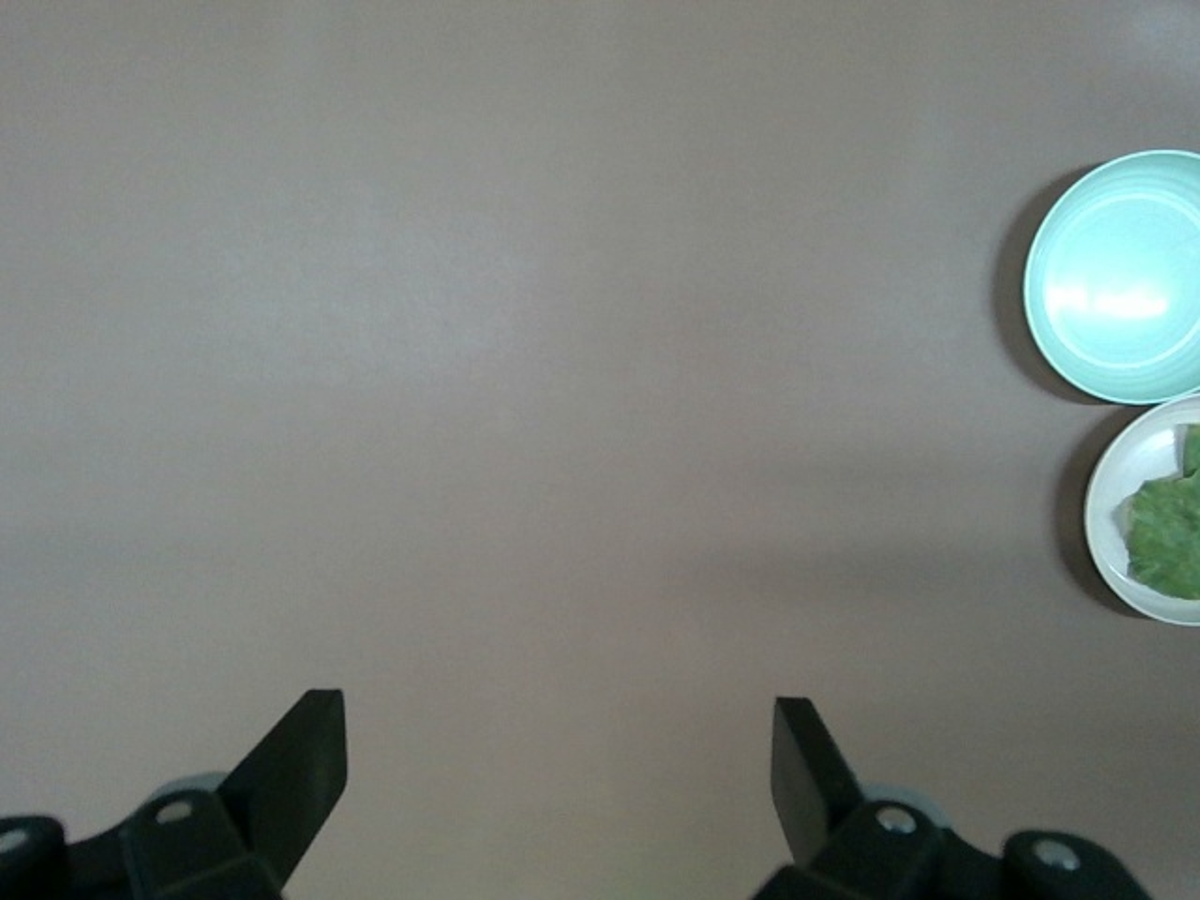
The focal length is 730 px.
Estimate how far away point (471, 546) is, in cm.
63.9
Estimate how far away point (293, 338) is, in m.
0.620
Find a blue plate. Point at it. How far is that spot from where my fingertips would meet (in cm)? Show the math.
Where the fingertips would meet: pixel (560, 732), depth: about 16.4 cm
Blue plate: pixel (1114, 254), depth: about 59.0 cm
Ahead = object depth - fingertip depth = 59.0 - 16.4 = 42.6 cm
Right of the fingertips: about 42.7 cm
Down from the fingertips: about -23.0 cm
Total distance = sqrt(ahead^2 + right^2 + down^2) = sqrt(42.6^2 + 42.7^2 + (-23.0)^2) = 64.6 cm
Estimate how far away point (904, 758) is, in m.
0.654
